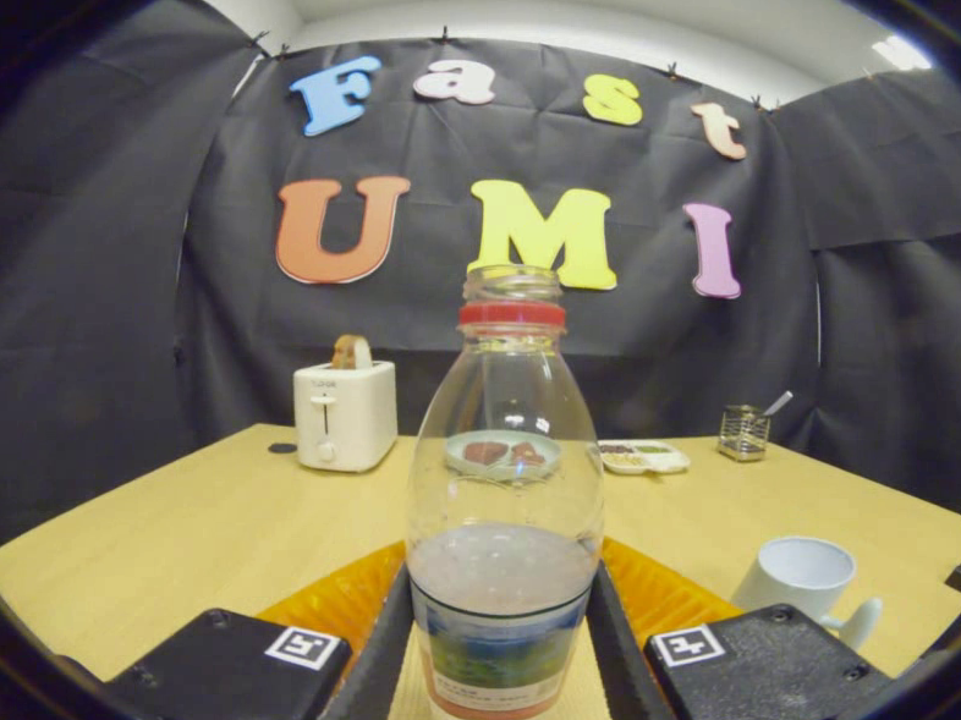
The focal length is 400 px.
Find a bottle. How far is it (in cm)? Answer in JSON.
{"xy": [504, 518], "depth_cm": 10.0}
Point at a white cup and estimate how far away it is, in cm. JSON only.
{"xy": [801, 573], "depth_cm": 15.7}
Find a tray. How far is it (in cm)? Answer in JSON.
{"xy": [642, 456], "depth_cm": 63.0}
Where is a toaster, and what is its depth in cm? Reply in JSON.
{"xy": [345, 415], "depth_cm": 52.7}
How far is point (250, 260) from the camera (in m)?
0.748
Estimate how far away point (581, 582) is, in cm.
10.4
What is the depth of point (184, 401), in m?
0.734
